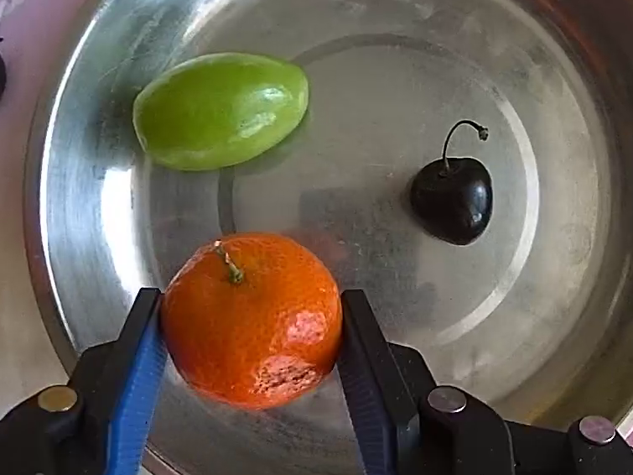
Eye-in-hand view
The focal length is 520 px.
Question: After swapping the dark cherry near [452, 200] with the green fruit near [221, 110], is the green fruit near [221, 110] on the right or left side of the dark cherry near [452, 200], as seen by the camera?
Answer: right

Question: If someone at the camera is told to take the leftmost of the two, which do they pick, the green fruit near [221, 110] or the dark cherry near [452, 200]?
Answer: the green fruit

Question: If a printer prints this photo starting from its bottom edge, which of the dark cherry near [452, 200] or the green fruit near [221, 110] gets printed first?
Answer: the dark cherry

